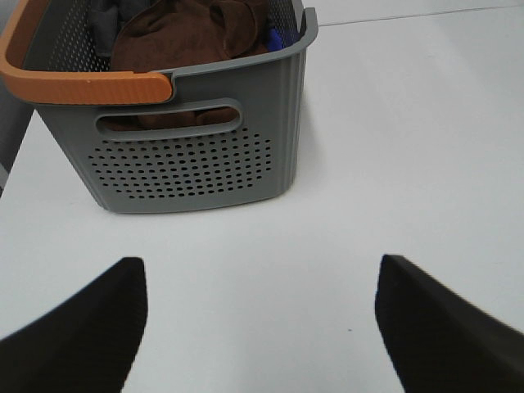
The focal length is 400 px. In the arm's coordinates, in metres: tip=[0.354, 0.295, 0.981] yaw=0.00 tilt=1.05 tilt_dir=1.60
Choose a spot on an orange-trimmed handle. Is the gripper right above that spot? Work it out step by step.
Orange-trimmed handle: pixel (120, 88)
Going straight down, the gripper lands: below the picture
Error right in the picture ≈ -0.104 m
Error up in the picture ≈ 0.189 m
Picture right, in the arm's axes = (cos(yaw), sin(yaw)) = (cos(0.00), sin(0.00)) = (1.000, 0.000)
Picture up, in the arm's axes = (-sin(yaw), cos(yaw)) = (0.000, 1.000)
Move = error right · picture right + error up · picture up = -0.104 · (1.000, 0.000) + 0.189 · (0.000, 1.000) = (-0.104, 0.189) m
Goal = tip + move = (0.354, 0.295) + (-0.104, 0.189) = (0.250, 0.484) m
Distance to move = √((-0.104)² + 0.189²) = 0.216 m
Lined up (within 0.02 m)? 0.216 ≥ 0.02, so no
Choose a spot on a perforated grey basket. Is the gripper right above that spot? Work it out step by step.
Perforated grey basket: pixel (237, 161)
Going straight down, the gripper lands: below the picture
Error right in the picture ≈ -0.026 m
Error up in the picture ≈ 0.207 m
Picture right, in the arm's axes = (cos(yaw), sin(yaw)) = (cos(0.00), sin(0.00)) = (1.000, 0.000)
Picture up, in the arm's axes = (-sin(yaw), cos(yaw)) = (0.000, 1.000)
Move = error right · picture right + error up · picture up = -0.026 · (1.000, 0.000) + 0.207 · (0.000, 1.000) = (-0.026, 0.207) m
Goal = tip + move = (0.354, 0.295) + (-0.026, 0.207) = (0.328, 0.502) m
Distance to move = √((-0.026)² + 0.207²) = 0.209 m
Lined up (within 0.02 m)? 0.209 ≥ 0.02, so no
